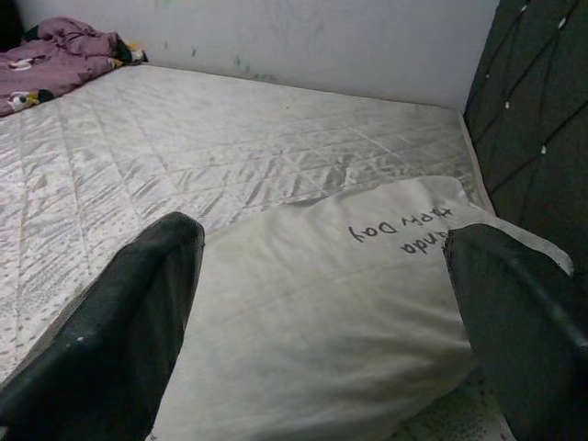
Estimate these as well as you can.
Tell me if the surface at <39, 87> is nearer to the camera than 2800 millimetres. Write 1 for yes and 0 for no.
1

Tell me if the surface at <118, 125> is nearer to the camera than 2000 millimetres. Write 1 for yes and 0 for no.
1

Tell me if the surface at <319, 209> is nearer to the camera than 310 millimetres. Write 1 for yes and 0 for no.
0

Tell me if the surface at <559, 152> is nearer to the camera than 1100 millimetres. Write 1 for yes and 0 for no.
1

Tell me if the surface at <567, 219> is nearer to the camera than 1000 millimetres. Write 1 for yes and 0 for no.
1

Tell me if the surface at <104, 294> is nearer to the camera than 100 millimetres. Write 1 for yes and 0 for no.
1

